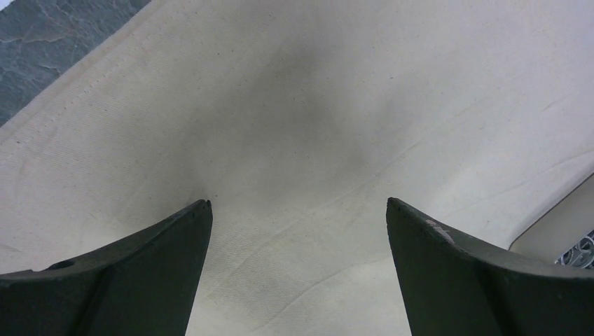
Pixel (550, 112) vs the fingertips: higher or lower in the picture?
higher
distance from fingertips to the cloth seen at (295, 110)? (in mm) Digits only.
48
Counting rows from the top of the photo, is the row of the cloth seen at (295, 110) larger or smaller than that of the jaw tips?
smaller
